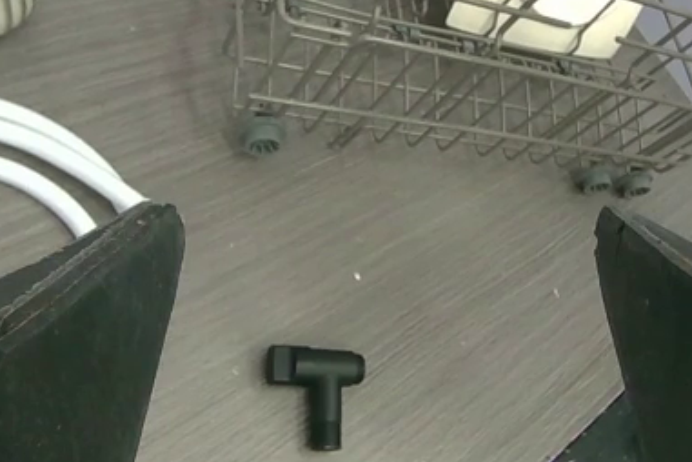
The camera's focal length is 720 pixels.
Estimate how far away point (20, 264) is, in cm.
42.6
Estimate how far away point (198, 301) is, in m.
0.46
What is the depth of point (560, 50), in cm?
68.5
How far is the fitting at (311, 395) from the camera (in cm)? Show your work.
Real size ≈ 6.1 cm
Edges: (307, 444), (316, 348)
Apparent size = √((316 − 307)² + (444 − 348)²) = 96 px
Depth = focal length × real size ÷ apparent size = 720 × 6.1 ÷ 96 = 45.8 cm
